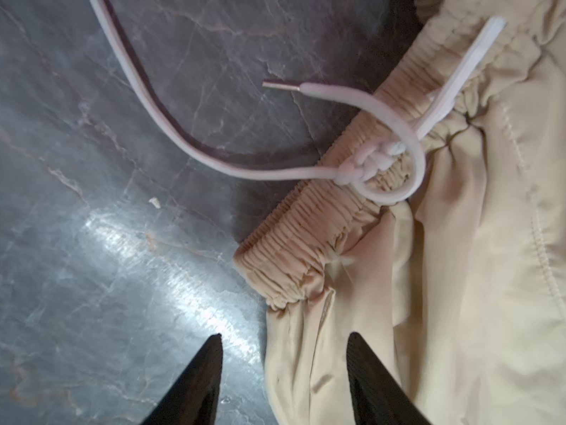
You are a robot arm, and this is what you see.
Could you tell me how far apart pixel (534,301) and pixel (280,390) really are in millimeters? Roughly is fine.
157
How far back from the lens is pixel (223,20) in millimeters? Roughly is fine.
107
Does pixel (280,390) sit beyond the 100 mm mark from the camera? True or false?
True.
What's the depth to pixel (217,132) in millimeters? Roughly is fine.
118
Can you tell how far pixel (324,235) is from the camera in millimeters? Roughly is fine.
115
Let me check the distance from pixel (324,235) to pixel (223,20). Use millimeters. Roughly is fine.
103
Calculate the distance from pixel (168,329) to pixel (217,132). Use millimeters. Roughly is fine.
105
